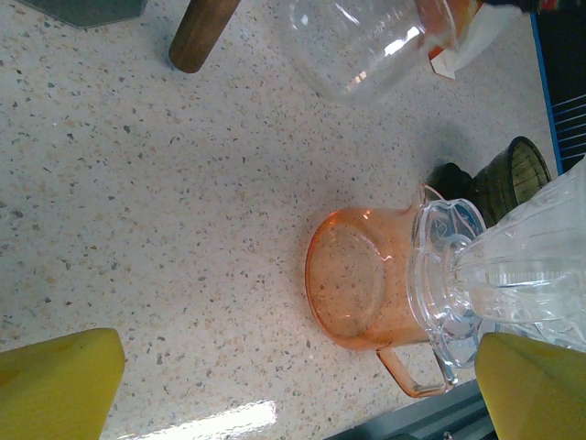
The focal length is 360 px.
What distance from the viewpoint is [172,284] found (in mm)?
195

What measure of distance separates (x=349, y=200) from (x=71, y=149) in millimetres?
197

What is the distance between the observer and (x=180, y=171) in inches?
8.23

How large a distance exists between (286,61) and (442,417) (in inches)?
13.27

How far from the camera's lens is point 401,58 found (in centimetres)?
37.9

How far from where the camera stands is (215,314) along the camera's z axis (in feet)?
0.680

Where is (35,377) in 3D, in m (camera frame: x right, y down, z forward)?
(-0.048, 0.029, 0.066)

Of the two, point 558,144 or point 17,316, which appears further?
point 558,144

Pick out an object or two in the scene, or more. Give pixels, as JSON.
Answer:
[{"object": "clear dripper", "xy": [513, 266]}, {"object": "orange carafe", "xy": [357, 289]}]

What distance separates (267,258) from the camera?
23.6 cm

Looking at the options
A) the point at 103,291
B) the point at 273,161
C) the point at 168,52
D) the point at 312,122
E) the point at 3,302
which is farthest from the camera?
the point at 312,122

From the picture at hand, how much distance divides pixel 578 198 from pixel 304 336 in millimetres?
172

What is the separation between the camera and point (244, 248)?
226 millimetres

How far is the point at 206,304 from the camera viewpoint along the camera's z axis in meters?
0.205

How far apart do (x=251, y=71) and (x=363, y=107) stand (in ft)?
0.385

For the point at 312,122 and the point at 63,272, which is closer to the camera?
the point at 63,272

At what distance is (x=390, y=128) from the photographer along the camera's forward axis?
13.57 inches

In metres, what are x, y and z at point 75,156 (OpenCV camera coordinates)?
(-0.109, -0.032, 0.177)
